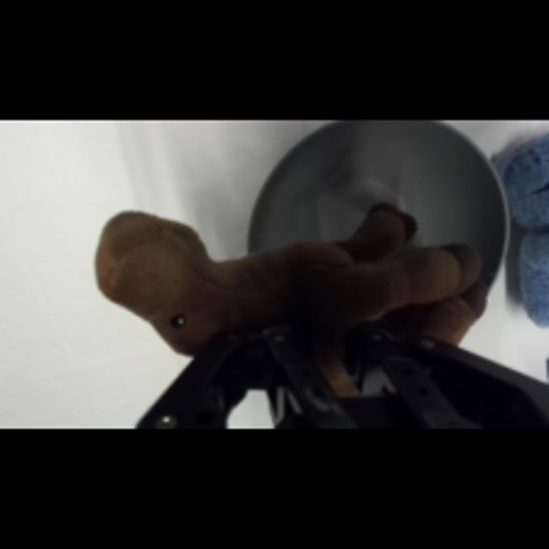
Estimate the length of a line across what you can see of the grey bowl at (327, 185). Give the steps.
Physical size ≈ 15.2 cm
Opposite edges: (270, 176), (505, 208)
Size in pixels = √((505 - 270)² + (208 - 176)²) = 237 px
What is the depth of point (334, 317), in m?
0.128
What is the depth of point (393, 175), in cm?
23.0
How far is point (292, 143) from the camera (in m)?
0.241
